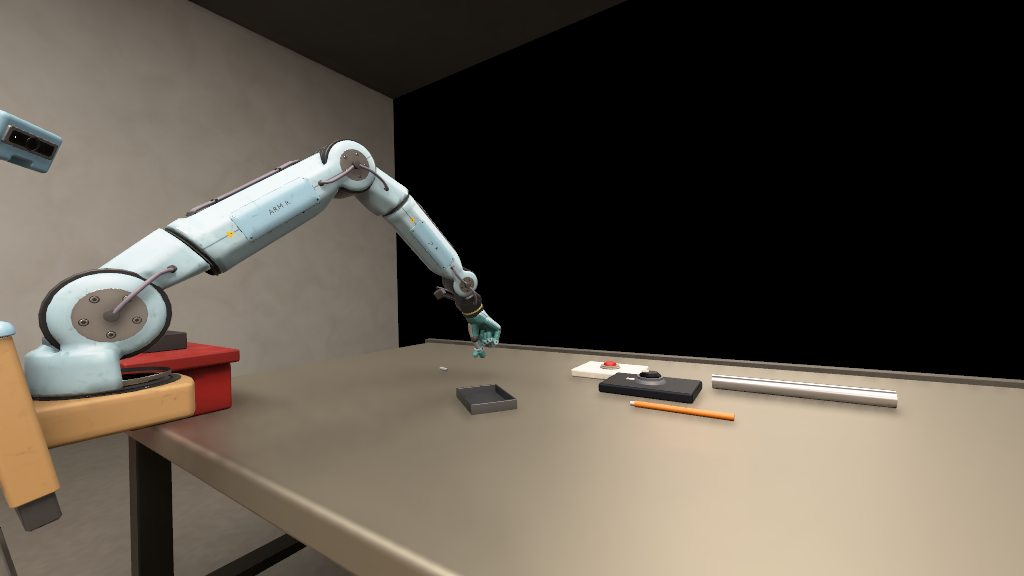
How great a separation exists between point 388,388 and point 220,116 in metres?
4.572

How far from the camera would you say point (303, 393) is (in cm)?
104.9

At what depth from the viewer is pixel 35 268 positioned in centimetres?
306.8

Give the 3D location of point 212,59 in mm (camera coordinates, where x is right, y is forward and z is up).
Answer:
(-3097, 4076, 2363)

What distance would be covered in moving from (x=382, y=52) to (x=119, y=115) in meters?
2.690

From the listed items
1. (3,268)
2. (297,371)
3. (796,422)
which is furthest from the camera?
(3,268)

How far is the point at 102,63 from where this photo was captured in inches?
133.86

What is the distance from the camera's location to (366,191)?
800 mm

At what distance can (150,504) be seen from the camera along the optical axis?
1014 mm

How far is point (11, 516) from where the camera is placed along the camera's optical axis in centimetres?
194.3

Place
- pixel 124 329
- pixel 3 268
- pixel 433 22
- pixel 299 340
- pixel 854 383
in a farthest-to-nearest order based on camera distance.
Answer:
pixel 299 340
pixel 433 22
pixel 3 268
pixel 854 383
pixel 124 329

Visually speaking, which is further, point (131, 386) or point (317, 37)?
point (317, 37)

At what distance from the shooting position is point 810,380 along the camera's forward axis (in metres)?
1.063

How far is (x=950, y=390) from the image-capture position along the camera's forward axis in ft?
3.076

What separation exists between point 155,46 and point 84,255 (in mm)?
2048

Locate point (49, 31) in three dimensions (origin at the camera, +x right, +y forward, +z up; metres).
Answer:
(-3.698, 3.152, 2.051)

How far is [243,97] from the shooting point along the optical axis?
4.310m

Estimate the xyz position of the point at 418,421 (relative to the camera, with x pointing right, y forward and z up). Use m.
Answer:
(-0.191, 0.803, -0.272)

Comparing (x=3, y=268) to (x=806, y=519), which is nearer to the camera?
(x=806, y=519)

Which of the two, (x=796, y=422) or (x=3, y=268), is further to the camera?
(x=3, y=268)

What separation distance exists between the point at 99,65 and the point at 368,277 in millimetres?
3205

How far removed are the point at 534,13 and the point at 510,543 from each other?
4.977m

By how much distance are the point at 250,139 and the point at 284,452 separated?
4864 mm
